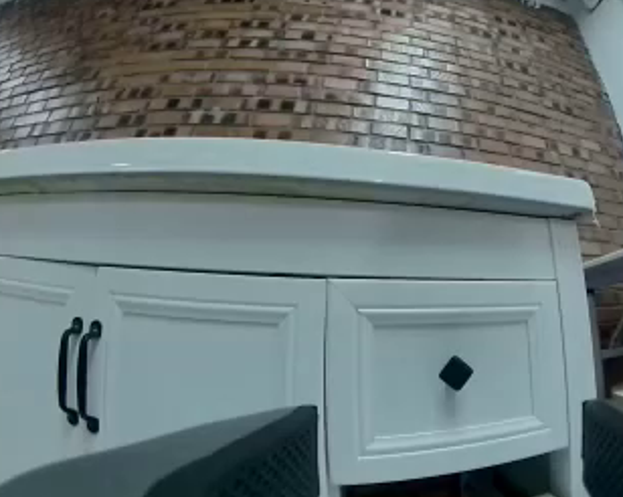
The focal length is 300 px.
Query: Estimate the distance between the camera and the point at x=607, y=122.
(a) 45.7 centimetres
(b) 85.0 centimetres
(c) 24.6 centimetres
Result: b
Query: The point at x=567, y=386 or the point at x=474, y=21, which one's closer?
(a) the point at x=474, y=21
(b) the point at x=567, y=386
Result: b
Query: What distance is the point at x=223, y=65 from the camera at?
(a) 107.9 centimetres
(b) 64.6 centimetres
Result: a
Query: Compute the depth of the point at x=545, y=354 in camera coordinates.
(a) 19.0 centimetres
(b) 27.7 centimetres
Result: b
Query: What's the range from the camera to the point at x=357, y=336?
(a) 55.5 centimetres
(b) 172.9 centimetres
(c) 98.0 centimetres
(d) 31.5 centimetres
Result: d
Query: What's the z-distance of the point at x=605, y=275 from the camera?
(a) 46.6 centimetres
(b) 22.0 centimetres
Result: a
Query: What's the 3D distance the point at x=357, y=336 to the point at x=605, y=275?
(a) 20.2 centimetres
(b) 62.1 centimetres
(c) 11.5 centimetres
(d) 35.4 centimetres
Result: b
